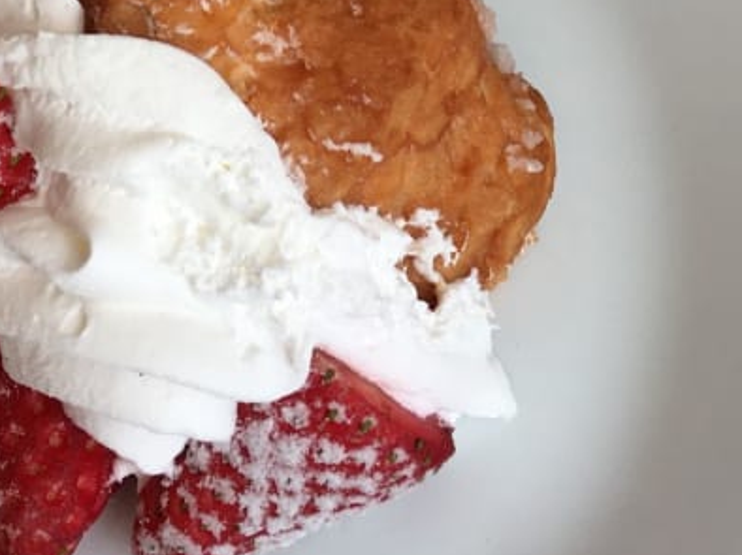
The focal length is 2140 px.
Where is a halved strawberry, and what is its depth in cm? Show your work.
Location: (285, 473)
Endpoints: (134, 544), (439, 420)
Span in the image = sqrt((439 - 134)^2 + (544 - 420)^2) = 329 px
Real span: about 4.4 cm
Distance from the camera = focal length * real span / span in the image = 2140 * 4.4 / 329 = 28.6 cm
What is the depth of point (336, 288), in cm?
29.1
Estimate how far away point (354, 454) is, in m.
0.29
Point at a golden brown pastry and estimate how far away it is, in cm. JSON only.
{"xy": [277, 15], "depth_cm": 30.2}
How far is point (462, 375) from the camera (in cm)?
29.9
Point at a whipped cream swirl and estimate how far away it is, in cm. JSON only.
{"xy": [151, 234], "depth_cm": 28.5}
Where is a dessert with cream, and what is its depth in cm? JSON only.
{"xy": [172, 198], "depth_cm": 28.7}
